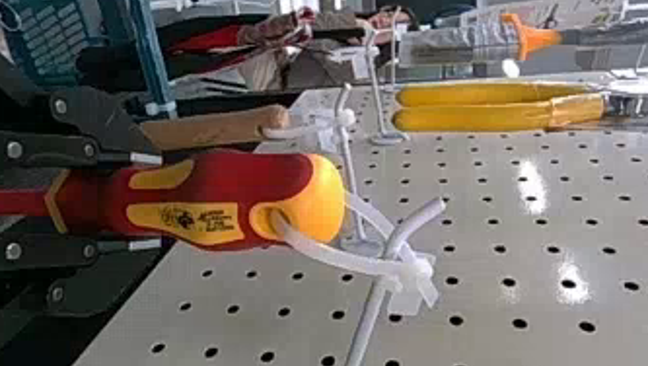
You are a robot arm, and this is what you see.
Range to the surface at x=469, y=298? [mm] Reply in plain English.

Looks like 218 mm.

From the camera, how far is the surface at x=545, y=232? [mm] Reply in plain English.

About 261 mm.

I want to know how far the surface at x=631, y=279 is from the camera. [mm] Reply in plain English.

Around 216 mm.

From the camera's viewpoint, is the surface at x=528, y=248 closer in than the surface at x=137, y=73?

yep

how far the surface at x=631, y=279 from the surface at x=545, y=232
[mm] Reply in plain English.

I get 54 mm.

